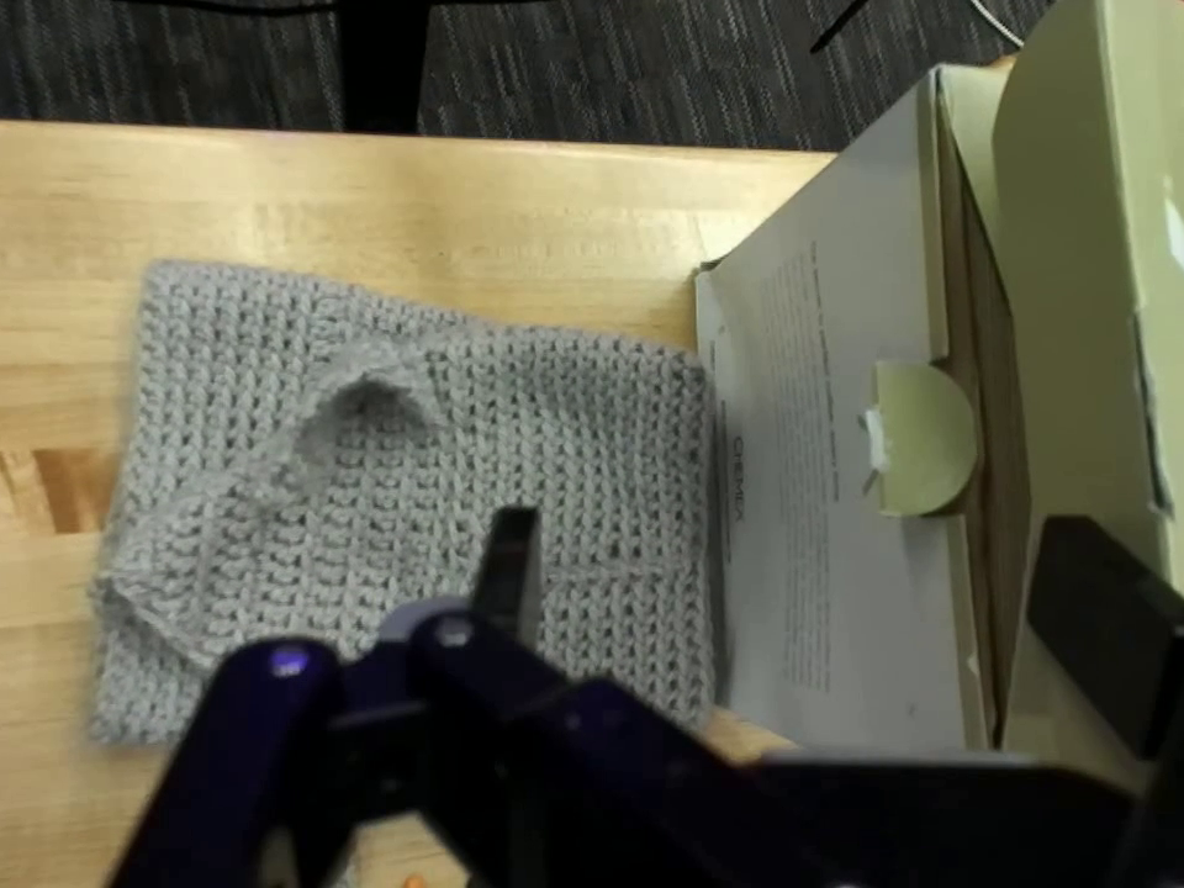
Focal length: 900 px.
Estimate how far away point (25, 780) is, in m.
0.270
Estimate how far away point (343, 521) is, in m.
0.279
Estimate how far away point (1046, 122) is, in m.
0.157
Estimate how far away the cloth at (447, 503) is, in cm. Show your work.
Actual span ≈ 18.2 cm
Edges: (111, 503), (711, 503)
Span in pixels = 711 − 111 = 600 px
Depth = focal length × actual span / span in pixels = 900 × 18.2 / 600 = 27.3 cm
